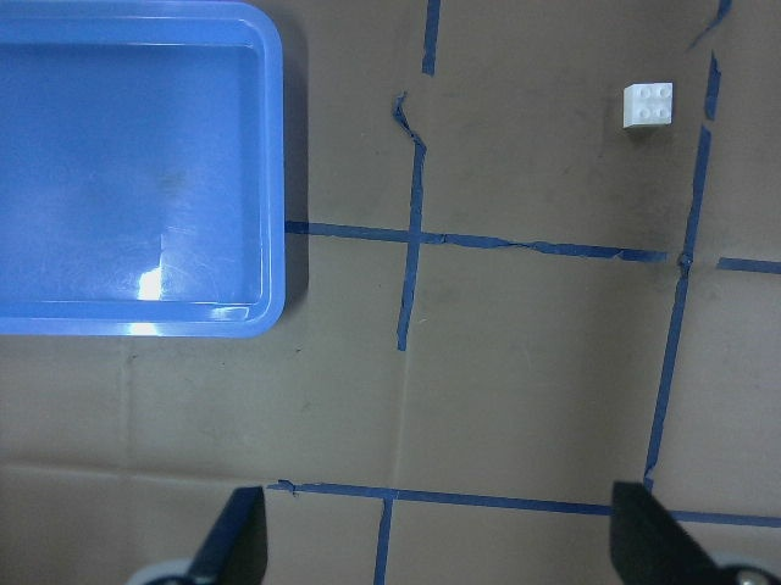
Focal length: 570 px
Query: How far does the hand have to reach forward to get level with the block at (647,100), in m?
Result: 0.312
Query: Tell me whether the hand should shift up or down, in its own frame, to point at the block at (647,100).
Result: up
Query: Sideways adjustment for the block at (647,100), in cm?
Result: 18.9 right
